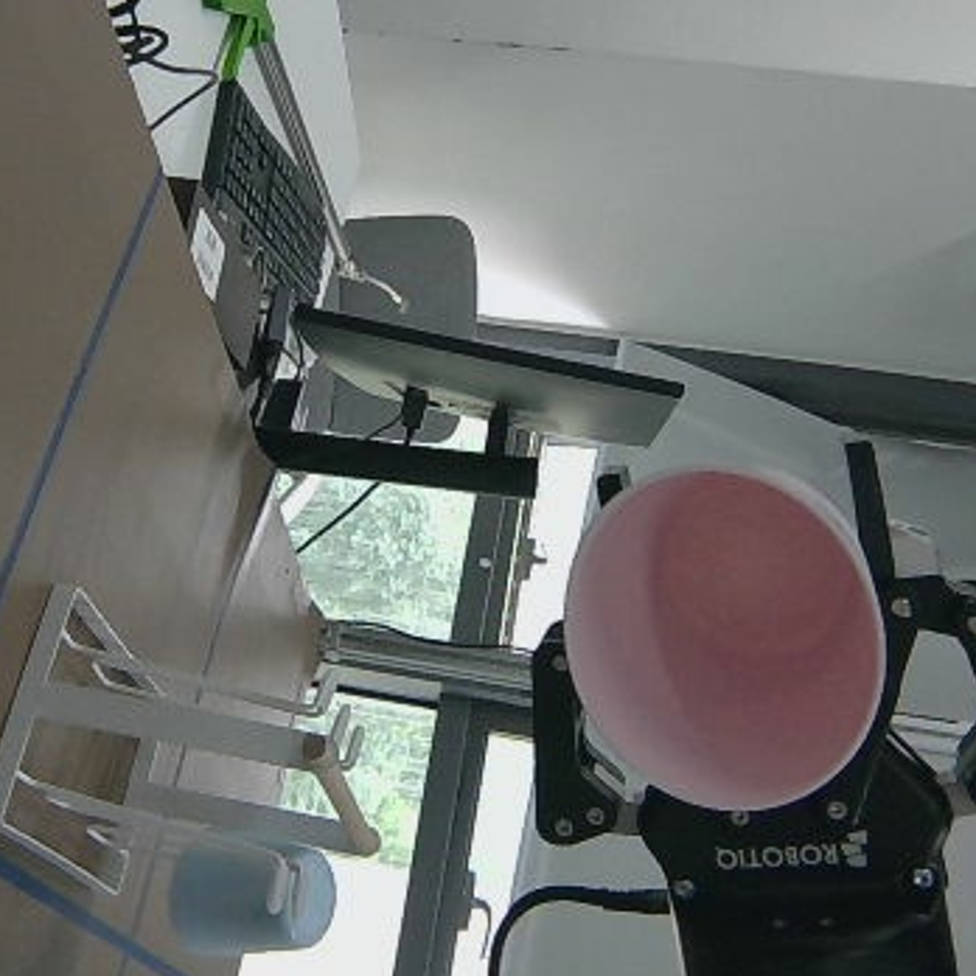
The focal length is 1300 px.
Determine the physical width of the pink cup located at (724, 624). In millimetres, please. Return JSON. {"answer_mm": 87}
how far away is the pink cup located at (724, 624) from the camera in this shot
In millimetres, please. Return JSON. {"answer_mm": 412}
